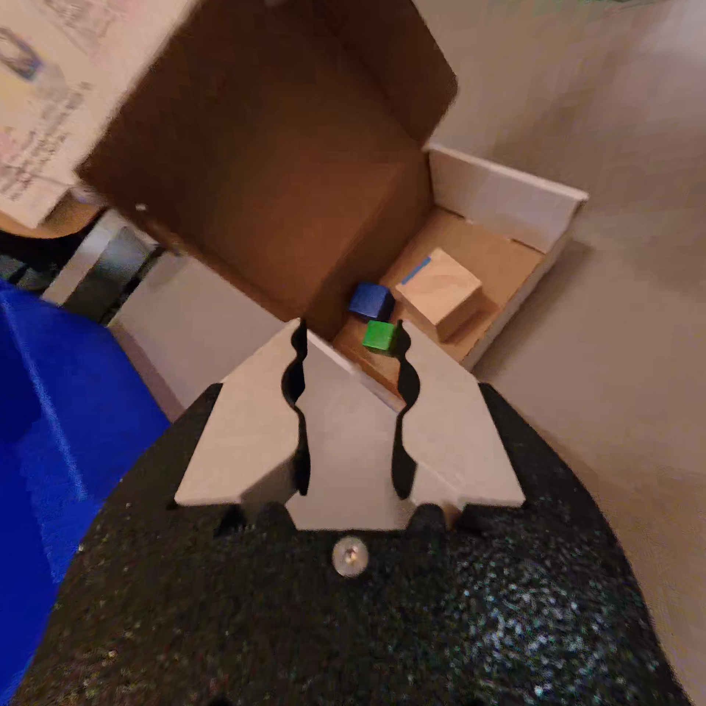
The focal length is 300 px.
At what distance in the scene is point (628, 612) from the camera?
0.047m

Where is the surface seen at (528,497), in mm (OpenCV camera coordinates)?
(37, 31, 63)

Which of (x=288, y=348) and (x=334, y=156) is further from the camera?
(x=334, y=156)

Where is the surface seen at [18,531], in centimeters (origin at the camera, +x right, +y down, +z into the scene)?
(-33.7, 18.0, 29.8)

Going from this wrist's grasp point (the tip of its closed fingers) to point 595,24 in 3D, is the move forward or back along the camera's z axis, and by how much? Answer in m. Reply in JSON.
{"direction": "forward", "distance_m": 0.085}

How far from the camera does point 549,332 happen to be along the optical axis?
0.639 ft

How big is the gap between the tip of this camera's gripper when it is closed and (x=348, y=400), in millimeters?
95

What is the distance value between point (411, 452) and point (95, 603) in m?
0.063

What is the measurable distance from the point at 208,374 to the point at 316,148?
0.719ft

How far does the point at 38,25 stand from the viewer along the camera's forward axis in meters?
0.220

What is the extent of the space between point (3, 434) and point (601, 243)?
0.629 meters

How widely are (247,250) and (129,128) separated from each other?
7.1 cm

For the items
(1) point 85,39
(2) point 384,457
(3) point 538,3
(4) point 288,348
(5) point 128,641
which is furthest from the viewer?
(3) point 538,3

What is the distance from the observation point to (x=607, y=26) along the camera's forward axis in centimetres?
23.4

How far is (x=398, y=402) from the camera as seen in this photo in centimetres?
17.0

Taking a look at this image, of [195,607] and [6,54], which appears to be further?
[6,54]

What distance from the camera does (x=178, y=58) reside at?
0.377ft

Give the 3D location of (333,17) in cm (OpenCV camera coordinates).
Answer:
(-1.0, -17.4, 15.4)

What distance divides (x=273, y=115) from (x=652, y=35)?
0.291 m

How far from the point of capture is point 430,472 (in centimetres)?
6.8

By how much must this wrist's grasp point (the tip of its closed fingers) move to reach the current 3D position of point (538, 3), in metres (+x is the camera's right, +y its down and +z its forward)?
(0.164, -0.294, 0.109)

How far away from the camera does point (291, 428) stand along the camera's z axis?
0.079 meters

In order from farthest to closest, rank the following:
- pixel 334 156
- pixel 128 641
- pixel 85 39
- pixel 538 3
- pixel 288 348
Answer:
pixel 538 3
pixel 85 39
pixel 334 156
pixel 288 348
pixel 128 641

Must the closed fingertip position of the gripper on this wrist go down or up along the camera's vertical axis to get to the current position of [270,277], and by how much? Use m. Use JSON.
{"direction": "up", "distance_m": 0.033}

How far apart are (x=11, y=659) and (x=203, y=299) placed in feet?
1.072

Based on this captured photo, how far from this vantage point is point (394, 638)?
1.63 inches
